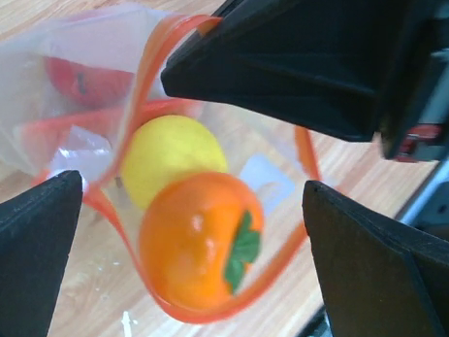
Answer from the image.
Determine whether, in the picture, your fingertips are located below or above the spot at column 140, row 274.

above

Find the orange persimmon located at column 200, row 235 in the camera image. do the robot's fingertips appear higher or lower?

higher

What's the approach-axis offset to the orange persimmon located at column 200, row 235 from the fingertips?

roughly 0.7 centimeters

